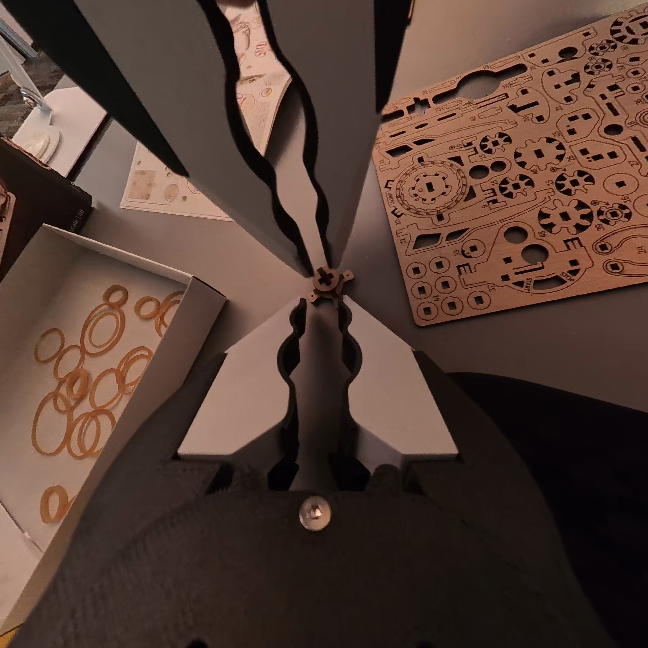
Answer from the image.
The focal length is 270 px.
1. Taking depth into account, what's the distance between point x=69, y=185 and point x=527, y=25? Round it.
37 centimetres
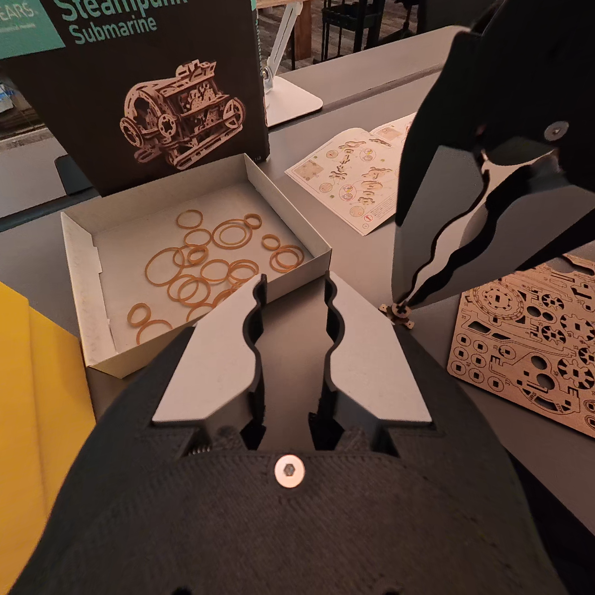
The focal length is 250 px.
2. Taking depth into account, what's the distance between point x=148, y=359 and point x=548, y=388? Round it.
29 centimetres
